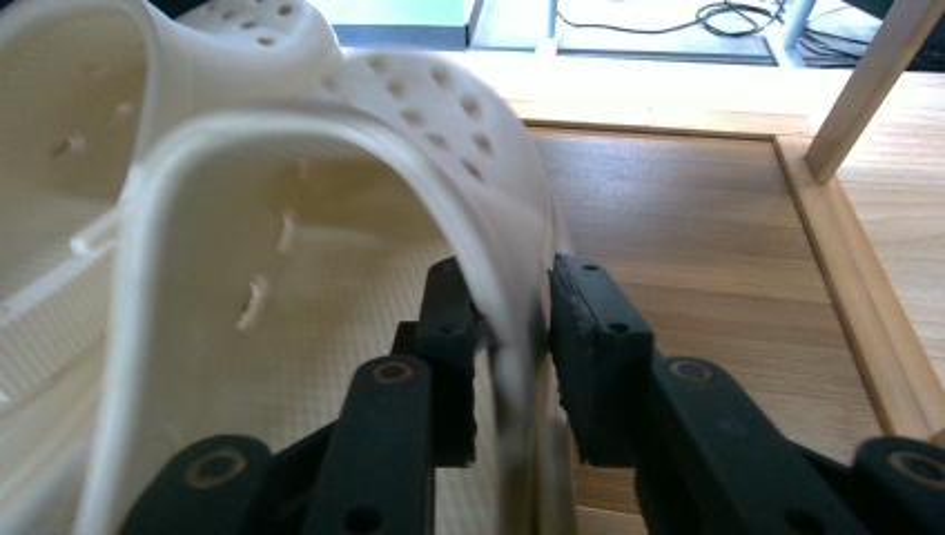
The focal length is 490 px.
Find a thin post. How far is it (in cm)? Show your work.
Pixel: (870, 85)
Opposite edges: (852, 72), (888, 95)
Span in the image = √((888 - 852)² + (95 - 72)²) = 43 px
Actual span ≈ 1.7 cm
Depth = focal length · actual span / span in the image = 490 · 1.7 / 43 = 19.4 cm
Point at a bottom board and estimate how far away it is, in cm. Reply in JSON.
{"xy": [689, 224], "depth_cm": 20.8}
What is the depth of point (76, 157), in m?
0.198
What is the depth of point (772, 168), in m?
0.229
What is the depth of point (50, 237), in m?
0.189
